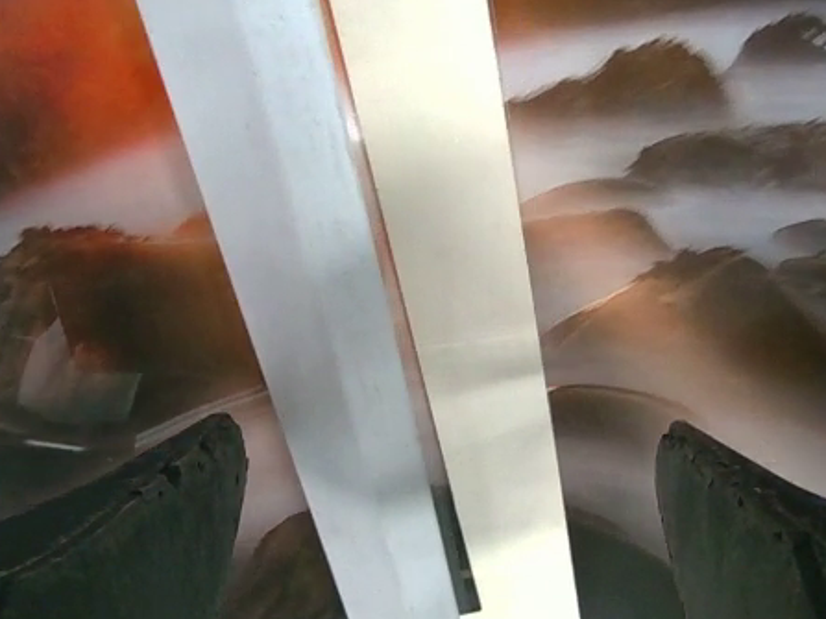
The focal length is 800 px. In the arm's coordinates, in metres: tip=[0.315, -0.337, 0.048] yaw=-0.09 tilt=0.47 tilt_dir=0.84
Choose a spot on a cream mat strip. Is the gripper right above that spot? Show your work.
Cream mat strip: at (449, 255)
Going straight down, the gripper lands at: (422, 381)
Offset right in the picture: about 0.006 m
Offset up in the picture: about 0.028 m
Picture right, in the arm's axes = (cos(yaw), sin(yaw)) = (cos(-0.09), sin(-0.09)) = (0.996, -0.090)
Picture up, in the arm's axes = (-sin(yaw), cos(yaw)) = (0.090, 0.996)
Move = offset right * picture right + offset up * picture up = 0.006 * (0.996, -0.090) + 0.028 * (0.090, 0.996) = (0.008, 0.027) m
Target = tip + move = (0.315, -0.337) + (0.008, 0.027) = (0.323, -0.310) m
Distance to move = sqrt(0.008^2 + 0.027^2) = 0.028 m
Lined up (within 0.02 m)? 0.028 >= 0.02, so no
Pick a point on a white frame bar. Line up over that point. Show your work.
White frame bar: at (285, 350)
Going straight down, the gripper lands at: (422, 381)
Offset right in the picture: about -0.028 m
Offset up in the picture: about 0.017 m
Picture right, in the arm's axes = (cos(yaw), sin(yaw)) = (cos(-0.09), sin(-0.09)) = (0.996, -0.090)
Picture up, in the arm's axes = (-sin(yaw), cos(yaw)) = (0.090, 0.996)
Move = offset right * picture right + offset up * picture up = -0.028 * (0.996, -0.090) + 0.017 * (0.090, 0.996) = (-0.026, 0.019) m
Target = tip + move = (0.315, -0.337) + (-0.026, 0.019) = (0.289, -0.318) m
Distance to move = sqrt((-0.026)^2 + 0.019^2) = 0.032 m
Lined up before the move (within 0.02 m)? 0.032 >= 0.02, so no
